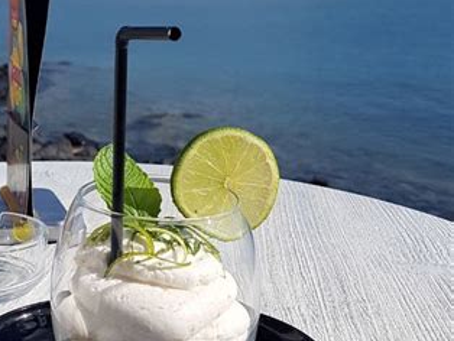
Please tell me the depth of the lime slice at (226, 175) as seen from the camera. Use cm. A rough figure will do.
~62 centimeters.
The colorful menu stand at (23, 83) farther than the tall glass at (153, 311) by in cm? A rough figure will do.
~34 centimeters.
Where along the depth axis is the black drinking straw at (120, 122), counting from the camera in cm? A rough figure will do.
~57 centimeters.
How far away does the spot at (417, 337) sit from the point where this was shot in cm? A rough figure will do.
~70 centimeters.
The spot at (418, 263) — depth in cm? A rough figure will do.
~82 centimeters.
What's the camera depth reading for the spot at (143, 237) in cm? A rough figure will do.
~56 centimeters.
